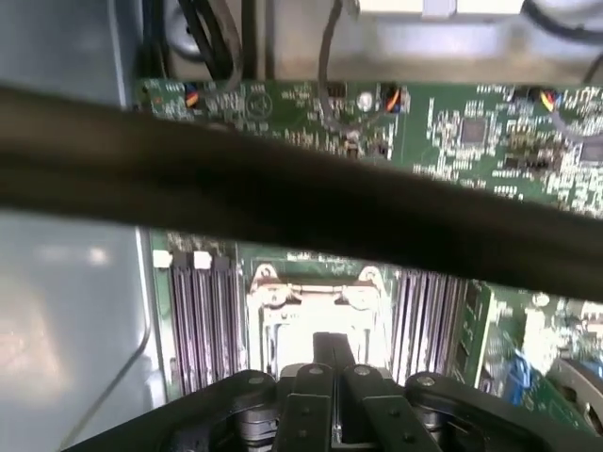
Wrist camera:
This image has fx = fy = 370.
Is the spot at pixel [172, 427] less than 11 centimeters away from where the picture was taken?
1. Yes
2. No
1. Yes
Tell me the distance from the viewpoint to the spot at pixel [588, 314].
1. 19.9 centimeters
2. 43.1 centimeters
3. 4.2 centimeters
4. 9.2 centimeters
1. 19.9 centimeters
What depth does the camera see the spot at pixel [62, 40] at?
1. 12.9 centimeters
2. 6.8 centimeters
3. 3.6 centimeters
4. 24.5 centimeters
1. 12.9 centimeters
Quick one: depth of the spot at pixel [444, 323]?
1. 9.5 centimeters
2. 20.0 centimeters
2. 20.0 centimeters
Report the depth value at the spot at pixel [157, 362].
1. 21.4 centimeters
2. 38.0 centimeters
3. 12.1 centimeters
1. 21.4 centimeters
